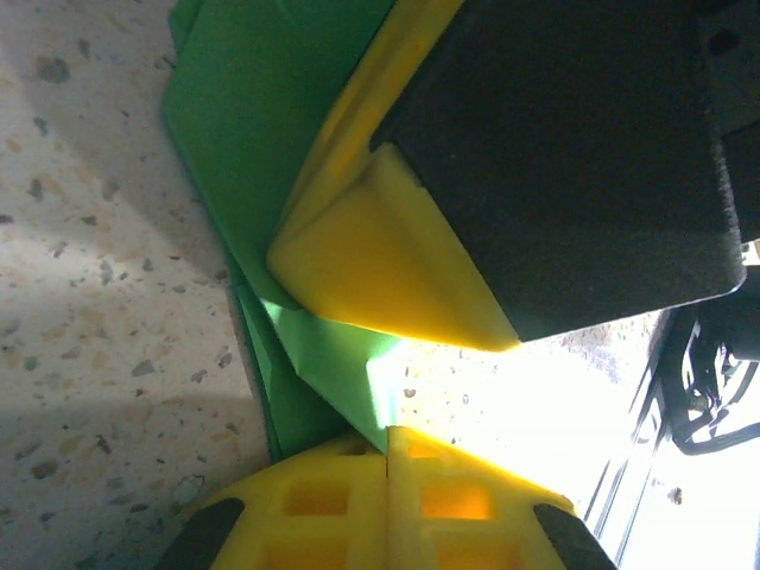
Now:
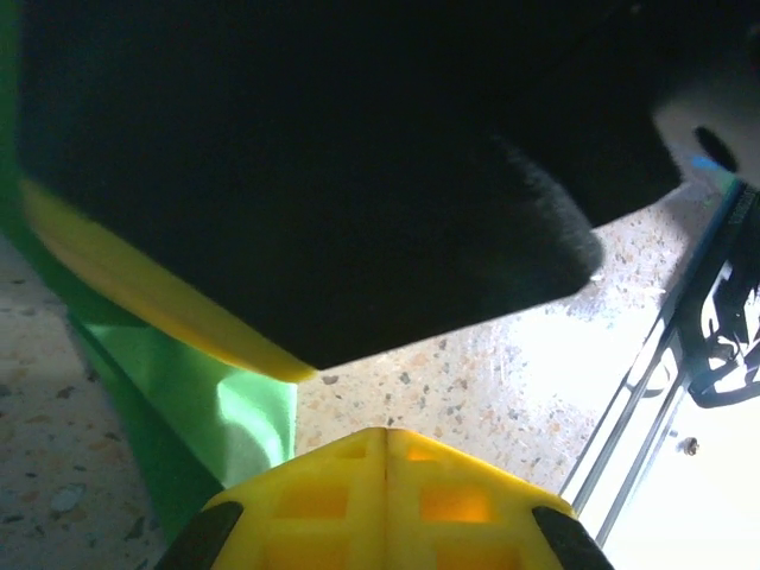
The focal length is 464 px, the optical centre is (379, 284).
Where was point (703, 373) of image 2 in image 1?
[683, 424]
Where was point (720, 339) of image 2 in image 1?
[695, 392]
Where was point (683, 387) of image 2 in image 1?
[666, 438]
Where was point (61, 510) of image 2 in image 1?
[180, 503]
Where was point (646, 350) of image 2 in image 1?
[639, 397]
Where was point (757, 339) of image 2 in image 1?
[722, 395]
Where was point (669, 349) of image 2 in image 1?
[655, 399]
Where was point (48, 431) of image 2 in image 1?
[179, 415]
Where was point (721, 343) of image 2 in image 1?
[697, 396]
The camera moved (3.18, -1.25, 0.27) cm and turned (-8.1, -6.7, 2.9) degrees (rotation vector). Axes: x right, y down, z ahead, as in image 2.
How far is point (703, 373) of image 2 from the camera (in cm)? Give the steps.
In image 1: (683, 424)
Lens distortion: small
With the camera's turn undone = (683, 424) rotated by (8.1, 6.7, -2.9) degrees = (762, 346)
Shift in x = 762 - 703 = 59 px
Pixels from centre = 762 - 379 = 383 px
Depth = (focal length · move right - pixels from centre · move ahead) / shift = (464 · 3.18 - 383 · 0.27) / 59 = (1475.52 - 103.41) / 59 = 1372.11 / 59 = 23.3 cm
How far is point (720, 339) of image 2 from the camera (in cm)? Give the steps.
In image 1: (695, 392)
Lens distortion: small
With the camera's turn undone = (695, 392) rotated by (8.1, 6.7, -2.9) degrees = (777, 313)
Shift in x = 777 - 720 = 57 px
Pixels from centre = 777 - 379 = 398 px
Depth = (focal length · move right - pixels from centre · move ahead) / shift = (464 · 3.18 - 398 · 0.27) / 57 = (1475.52 - 107.46) / 57 = 1368.06 / 57 = 24.0 cm
